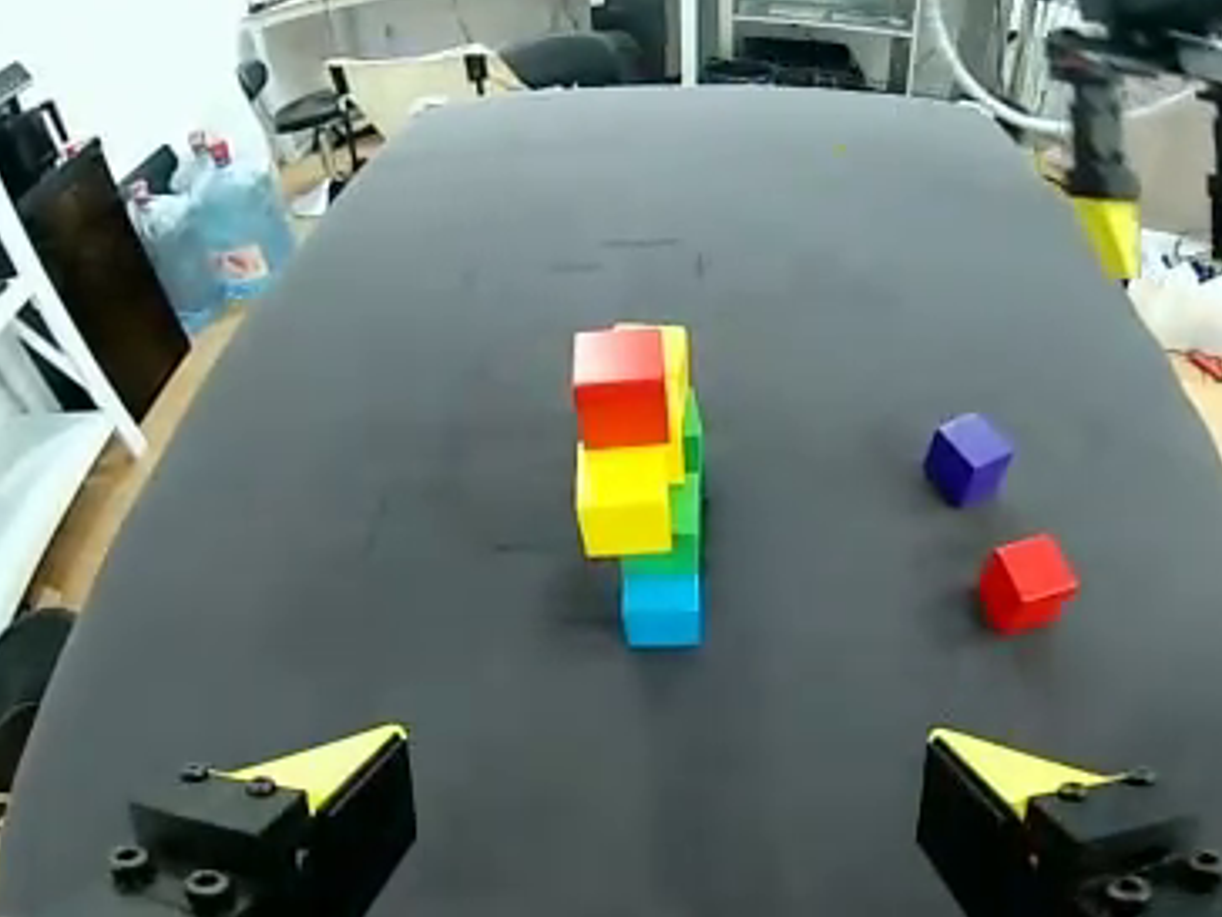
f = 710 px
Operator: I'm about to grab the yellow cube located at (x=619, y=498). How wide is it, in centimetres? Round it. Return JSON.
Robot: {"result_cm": 3}
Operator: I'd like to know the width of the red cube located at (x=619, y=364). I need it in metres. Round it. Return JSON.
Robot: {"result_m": 0.03}
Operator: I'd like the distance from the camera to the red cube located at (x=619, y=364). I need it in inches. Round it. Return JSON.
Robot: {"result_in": 9}
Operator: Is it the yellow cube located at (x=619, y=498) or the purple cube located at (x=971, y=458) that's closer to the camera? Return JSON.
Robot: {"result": "yellow cube"}
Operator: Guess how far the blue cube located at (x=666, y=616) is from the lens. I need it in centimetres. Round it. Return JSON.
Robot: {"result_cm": 28}
